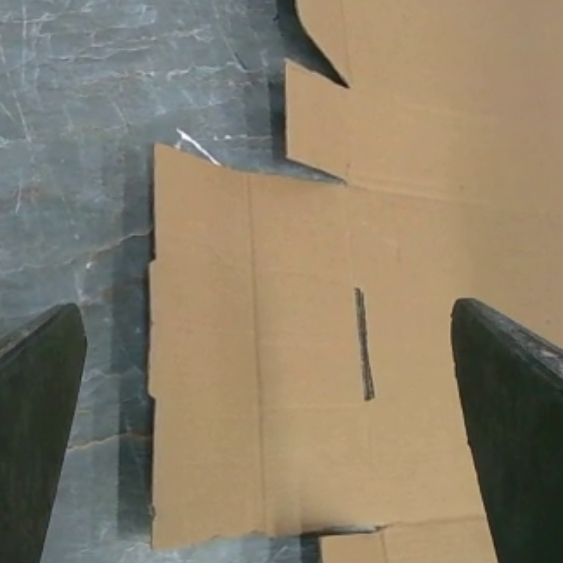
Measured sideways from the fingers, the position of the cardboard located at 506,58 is 17.5 centimetres to the right.
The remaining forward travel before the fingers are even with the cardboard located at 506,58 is 31.9 centimetres.
